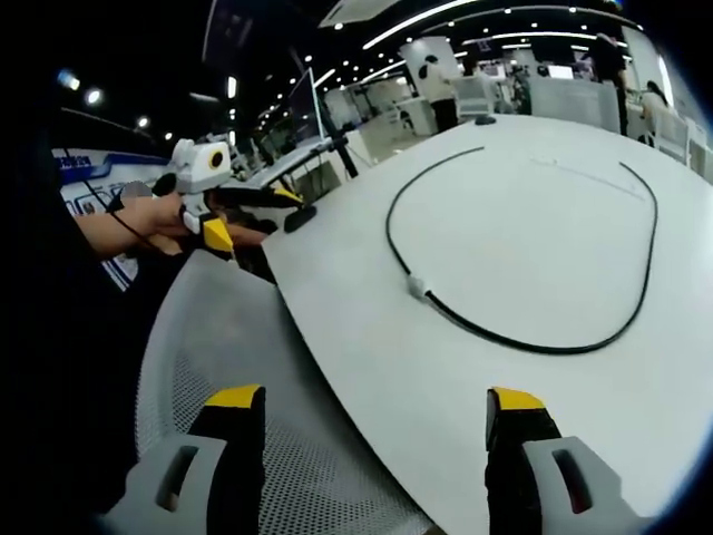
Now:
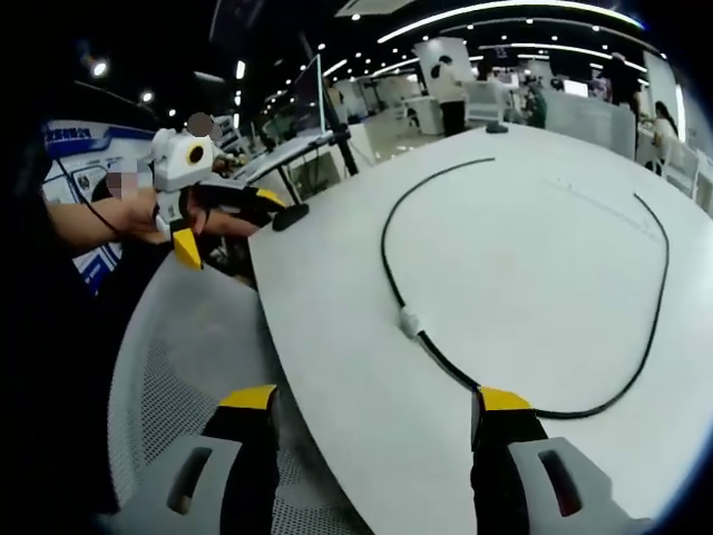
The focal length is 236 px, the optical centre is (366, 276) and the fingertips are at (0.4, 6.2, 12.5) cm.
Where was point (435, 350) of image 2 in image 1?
[443, 306]
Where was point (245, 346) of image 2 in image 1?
[269, 335]
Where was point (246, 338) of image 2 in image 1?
[270, 328]
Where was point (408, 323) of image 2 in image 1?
[416, 286]
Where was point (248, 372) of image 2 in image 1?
[274, 359]
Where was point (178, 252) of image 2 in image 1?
[210, 238]
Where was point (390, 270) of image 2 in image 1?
[397, 250]
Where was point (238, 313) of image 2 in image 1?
[260, 307]
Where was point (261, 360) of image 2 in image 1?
[286, 346]
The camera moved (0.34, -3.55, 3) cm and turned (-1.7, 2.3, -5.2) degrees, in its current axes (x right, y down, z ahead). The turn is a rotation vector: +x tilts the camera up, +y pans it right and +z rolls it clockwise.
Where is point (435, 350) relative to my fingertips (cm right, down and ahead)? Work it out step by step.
In image 1: (443, 306)
Lens distortion: small
Without the rotation = (443, 306) rotated by (1.7, -2.3, 5.2) degrees = (430, 305)
Disparity in y = 305 − 350 = -45 px
Pixels from centre = 305 − 276 = 29 px
Depth = (focal length × move down − pixels from centre × move ahead) ÷ disparity = (236 × (-3.55) − 29 × 3) ÷ (-45) = (-837.8 − 87) ÷ (-45) = -924.8 ÷ (-45) = 20.6 cm
Right of the camera ≈ 6.4 cm
Down from the camera ≈ 6.9 cm
Offset = (right, down, depth) − fingertips = (6.4, 6.9, 20.6) − (0.4, 6.2, 12.5) = (6.0, 0.7, 8.1) cm
If I closed now, would that point be between the fingertips? no
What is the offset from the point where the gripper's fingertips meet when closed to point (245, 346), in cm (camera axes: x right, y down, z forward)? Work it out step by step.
In image 1: (269, 335)
Lens distortion: too large to triangulate
Depth ≈ 27.5 cm
Right of the camera ≈ -16.1 cm
Down from the camera ≈ 9.2 cm
Offset = (right, down, depth) − fingertips = (-16.1, 9.2, 27.5) − (0.4, 6.2, 12.5) = (-16.5, 3.0, 15.0) cm
If I closed now, would that point be between the fingertips? no
